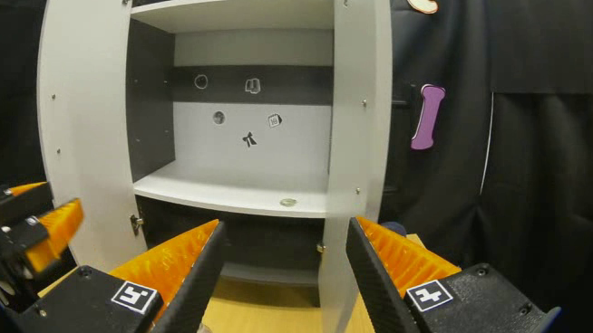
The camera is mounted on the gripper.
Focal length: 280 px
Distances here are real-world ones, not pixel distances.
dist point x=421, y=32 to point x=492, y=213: 0.96 metres
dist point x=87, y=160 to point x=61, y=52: 0.26 metres
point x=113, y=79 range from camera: 0.48 metres
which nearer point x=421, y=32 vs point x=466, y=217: Point x=421, y=32
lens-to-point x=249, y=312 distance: 0.60 metres
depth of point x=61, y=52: 0.29 metres
